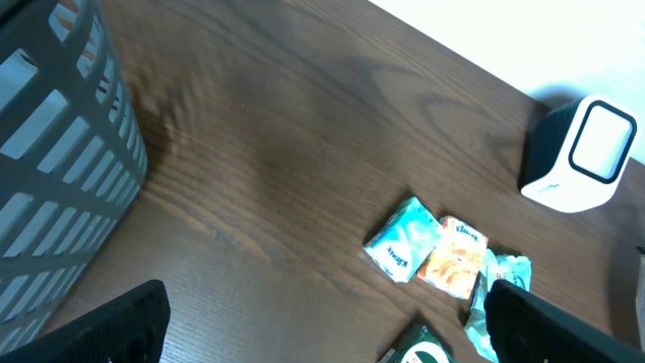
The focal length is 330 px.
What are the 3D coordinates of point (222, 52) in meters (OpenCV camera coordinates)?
(-0.110, -0.143, 0.365)

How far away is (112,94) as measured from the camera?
174 mm

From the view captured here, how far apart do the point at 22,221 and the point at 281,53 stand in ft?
0.99

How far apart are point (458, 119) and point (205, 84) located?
0.31 m

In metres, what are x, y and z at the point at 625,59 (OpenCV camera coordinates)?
(0.350, -0.141, 0.376)

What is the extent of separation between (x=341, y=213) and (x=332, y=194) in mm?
22

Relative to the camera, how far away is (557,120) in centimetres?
40.2

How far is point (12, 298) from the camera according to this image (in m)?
0.18

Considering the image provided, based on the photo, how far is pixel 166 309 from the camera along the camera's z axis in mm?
98

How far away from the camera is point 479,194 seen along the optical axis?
40.6 cm

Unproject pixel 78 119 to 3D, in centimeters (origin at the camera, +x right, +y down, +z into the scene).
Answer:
(-11.5, -2.9, 15.4)

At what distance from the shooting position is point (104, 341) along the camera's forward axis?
0.238 ft

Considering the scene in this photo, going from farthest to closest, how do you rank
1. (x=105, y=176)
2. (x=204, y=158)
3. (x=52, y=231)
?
1. (x=204, y=158)
2. (x=105, y=176)
3. (x=52, y=231)

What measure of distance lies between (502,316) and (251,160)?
29.3cm

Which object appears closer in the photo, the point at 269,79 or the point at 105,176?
the point at 105,176

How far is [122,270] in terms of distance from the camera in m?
0.29

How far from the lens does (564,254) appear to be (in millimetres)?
418

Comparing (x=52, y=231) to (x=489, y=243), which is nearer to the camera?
(x=52, y=231)

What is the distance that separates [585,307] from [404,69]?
1.234 feet

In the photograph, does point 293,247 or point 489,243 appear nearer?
point 293,247

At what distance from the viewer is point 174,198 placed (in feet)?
1.04

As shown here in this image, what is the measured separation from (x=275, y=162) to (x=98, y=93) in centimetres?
20.1

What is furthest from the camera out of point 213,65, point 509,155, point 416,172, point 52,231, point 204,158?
point 509,155
